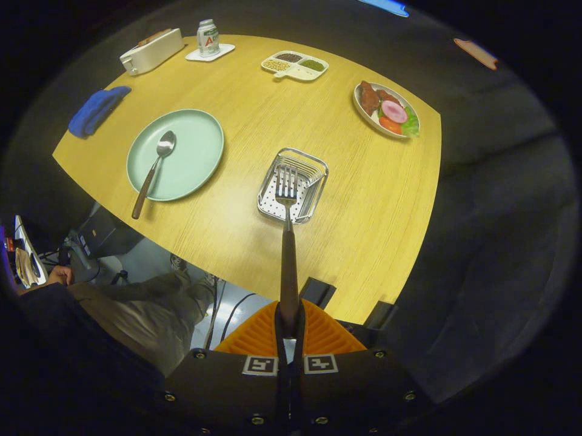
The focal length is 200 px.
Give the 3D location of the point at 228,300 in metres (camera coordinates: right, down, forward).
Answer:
(-0.368, 0.557, 1.045)

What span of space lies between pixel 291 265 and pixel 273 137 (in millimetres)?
306

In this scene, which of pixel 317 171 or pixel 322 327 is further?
pixel 317 171

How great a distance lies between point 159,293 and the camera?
52.3cm

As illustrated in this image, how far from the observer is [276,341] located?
82 millimetres

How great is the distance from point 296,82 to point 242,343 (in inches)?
21.90

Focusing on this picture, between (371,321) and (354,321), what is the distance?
1.45 inches

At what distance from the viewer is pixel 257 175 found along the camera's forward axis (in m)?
0.346

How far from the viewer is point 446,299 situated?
1.027 feet

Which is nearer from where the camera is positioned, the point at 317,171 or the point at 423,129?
the point at 317,171

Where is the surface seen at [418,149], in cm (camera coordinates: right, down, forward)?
(33.3, -20.9, 41.6)

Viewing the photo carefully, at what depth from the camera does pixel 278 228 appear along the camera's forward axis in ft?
1.119

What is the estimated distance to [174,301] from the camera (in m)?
0.510

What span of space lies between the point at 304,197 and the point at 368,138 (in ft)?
0.754

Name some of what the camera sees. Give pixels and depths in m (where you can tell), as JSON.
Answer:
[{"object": "wire holder", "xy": [311, 163]}, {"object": "plate", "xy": [196, 151], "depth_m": 0.327}, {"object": "fork", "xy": [287, 242], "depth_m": 0.173}]

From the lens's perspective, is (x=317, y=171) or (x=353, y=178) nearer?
(x=317, y=171)

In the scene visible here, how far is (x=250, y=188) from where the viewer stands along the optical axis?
0.341 m

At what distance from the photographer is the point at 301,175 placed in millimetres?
347
